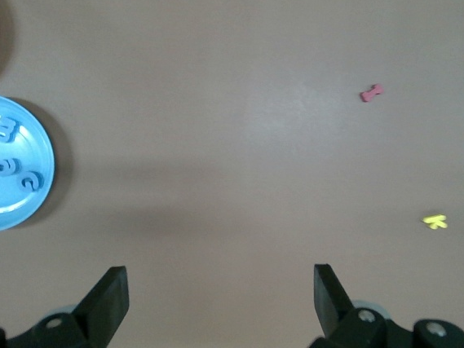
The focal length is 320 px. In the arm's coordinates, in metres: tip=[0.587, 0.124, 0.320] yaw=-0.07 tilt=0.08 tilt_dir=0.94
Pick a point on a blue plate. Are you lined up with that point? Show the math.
Blue plate: pixel (16, 152)
Where the gripper would land: (224, 181)
Error right in the picture ≈ -0.309 m
Error up in the picture ≈ 0.051 m
Picture right, in the arm's axes = (cos(yaw), sin(yaw)) = (cos(-0.07), sin(-0.07)) = (0.998, -0.070)
Picture up, in the arm's axes = (-sin(yaw), cos(yaw)) = (0.070, 0.998)
Move = error right × picture right + error up × picture up = -0.309 × (0.998, -0.070) + 0.051 × (0.070, 0.998) = (-0.305, 0.073) m
New position = tip + move = (0.587, 0.124) + (-0.305, 0.073) = (0.282, 0.197) m
Distance to move = √((-0.305)² + 0.073²) = 0.314 m
Lined up (within 0.02 m)? 0.314 ≥ 0.02, so no
